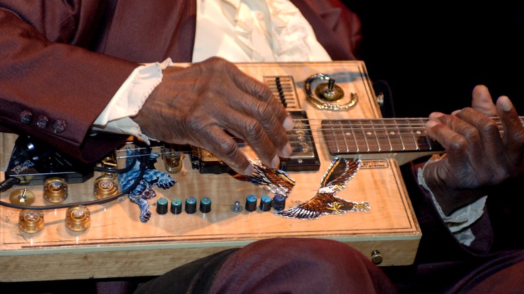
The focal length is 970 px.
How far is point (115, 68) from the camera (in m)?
1.114
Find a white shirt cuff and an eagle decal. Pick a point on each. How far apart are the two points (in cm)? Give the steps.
White shirt cuff: at (458, 215), depth ≈ 129.2 cm
Eagle decal: at (330, 193), depth ≈ 116.9 cm
Gap in the image plane ≈ 18.2 cm
Depth gap = 129.2 − 116.9 = 12.3 cm
Distance = √(gap in the image plane² + depth gap²) = √(18.2² + 12.3²) = 22.0 cm
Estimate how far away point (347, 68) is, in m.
1.359
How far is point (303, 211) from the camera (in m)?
1.146
